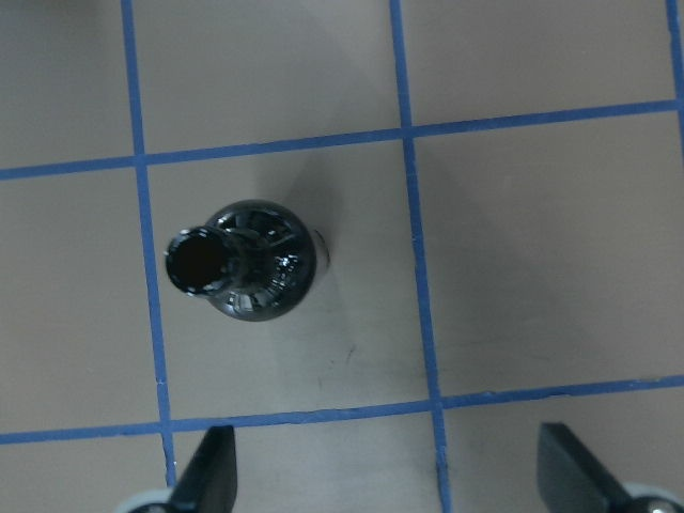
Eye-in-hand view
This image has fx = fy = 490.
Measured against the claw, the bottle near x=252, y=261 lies left.
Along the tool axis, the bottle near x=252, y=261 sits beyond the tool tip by 7.1 cm.
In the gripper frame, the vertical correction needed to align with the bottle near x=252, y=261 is 4.9 cm up.
